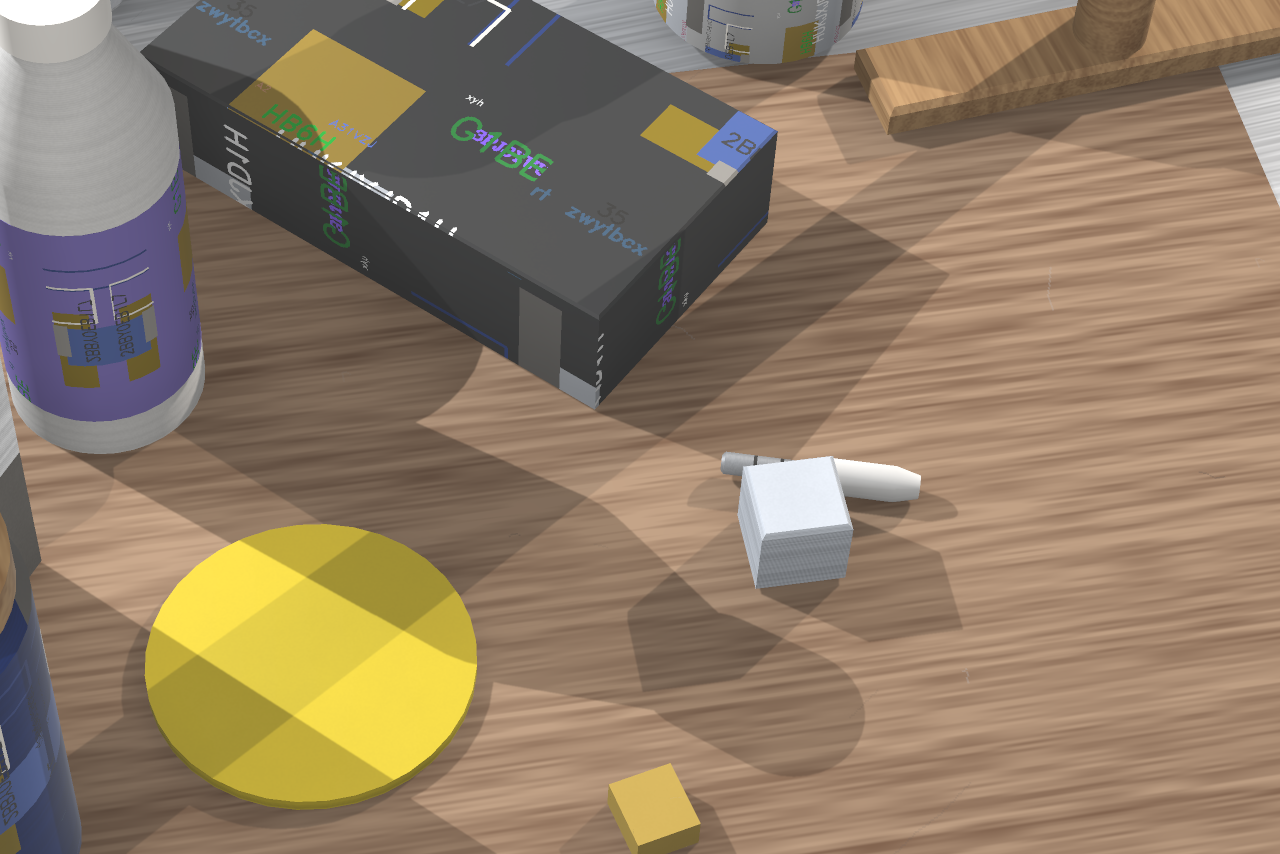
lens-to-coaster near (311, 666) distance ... 31.1 in
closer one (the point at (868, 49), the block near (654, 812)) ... the block near (654, 812)
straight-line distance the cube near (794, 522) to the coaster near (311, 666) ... 5.3 in
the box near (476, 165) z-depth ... 33.5 in
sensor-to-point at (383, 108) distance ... 34.0 in
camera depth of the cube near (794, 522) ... 31.5 in
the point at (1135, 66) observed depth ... 36.7 in
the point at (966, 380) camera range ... 34.0 in
